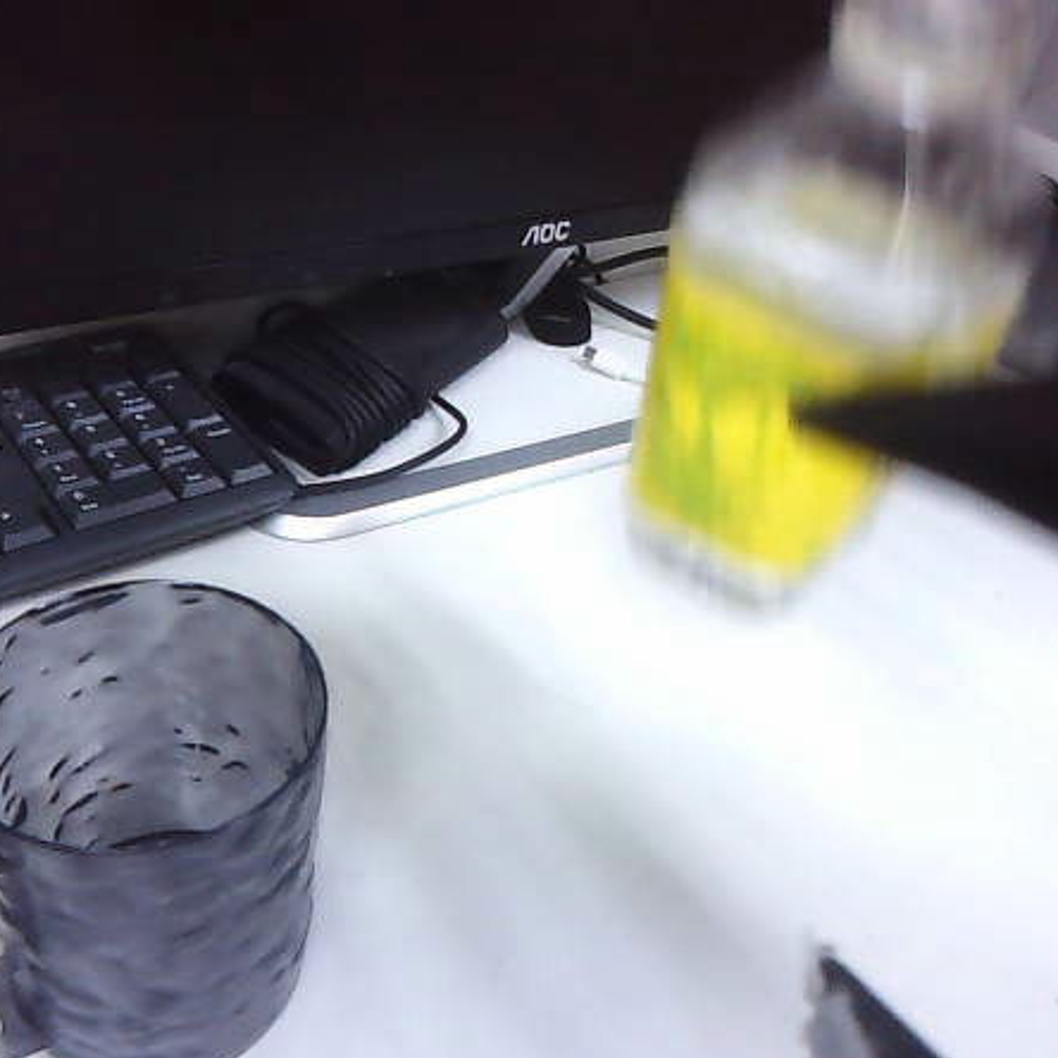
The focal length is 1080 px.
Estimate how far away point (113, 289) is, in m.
0.37
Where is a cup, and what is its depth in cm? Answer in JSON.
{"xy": [127, 797], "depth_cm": 29.2}
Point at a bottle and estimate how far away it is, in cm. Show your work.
Position in the image: (856, 227)
Edge pixels: (671, 262), (1007, 321)
Apparent span = √((1007 - 671)² + (321 - 262)²) = 341 px
Physical span ≈ 6.6 cm
Depth = focal length · physical span / apparent span = 1080 · 6.6 / 341 = 20.9 cm
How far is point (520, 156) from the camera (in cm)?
42.2
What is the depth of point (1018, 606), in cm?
45.2
